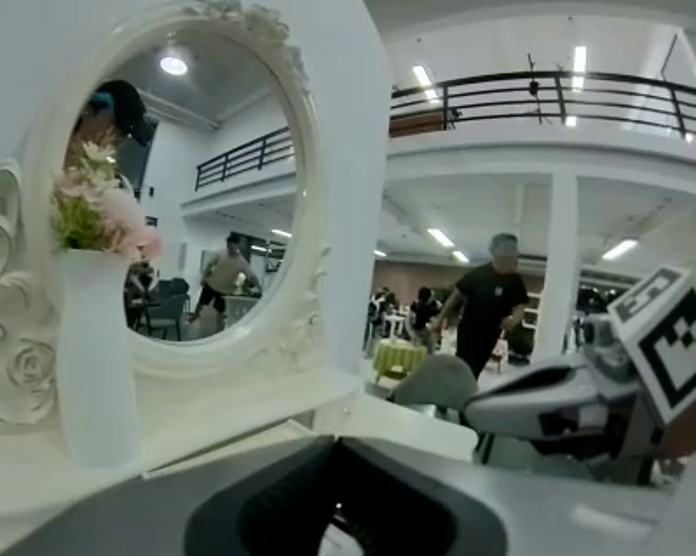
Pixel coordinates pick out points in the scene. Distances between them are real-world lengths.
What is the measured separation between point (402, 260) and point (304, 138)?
500.9 centimetres

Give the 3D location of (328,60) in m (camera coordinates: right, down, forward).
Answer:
(-0.045, -0.610, 0.627)

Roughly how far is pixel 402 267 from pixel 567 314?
3640mm

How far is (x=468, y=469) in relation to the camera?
6.4cm

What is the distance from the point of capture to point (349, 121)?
2.459ft

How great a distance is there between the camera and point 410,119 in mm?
3431

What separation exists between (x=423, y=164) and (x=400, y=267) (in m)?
2.640

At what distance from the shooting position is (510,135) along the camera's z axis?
241.8 cm

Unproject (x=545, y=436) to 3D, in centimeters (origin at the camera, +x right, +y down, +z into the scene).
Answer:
(14.3, 10.9, 14.4)

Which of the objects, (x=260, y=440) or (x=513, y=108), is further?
(x=513, y=108)

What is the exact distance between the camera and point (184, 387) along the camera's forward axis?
1.212 ft

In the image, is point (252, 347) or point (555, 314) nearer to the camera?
point (252, 347)

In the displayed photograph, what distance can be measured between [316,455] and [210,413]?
0.389 m

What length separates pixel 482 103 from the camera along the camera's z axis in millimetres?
2866

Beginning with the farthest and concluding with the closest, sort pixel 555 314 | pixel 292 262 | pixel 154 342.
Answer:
pixel 555 314 → pixel 292 262 → pixel 154 342

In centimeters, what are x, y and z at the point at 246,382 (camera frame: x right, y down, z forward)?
(-20.7, 21.3, 48.7)

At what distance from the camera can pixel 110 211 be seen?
0.662ft

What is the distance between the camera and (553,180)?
2164 mm

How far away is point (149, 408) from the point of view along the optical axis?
318 mm

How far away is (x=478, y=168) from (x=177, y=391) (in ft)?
10.526

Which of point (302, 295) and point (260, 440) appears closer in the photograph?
point (260, 440)

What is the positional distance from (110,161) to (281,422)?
0.439 m

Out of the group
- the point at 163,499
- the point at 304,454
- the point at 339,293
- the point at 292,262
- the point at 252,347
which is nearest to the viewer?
the point at 163,499
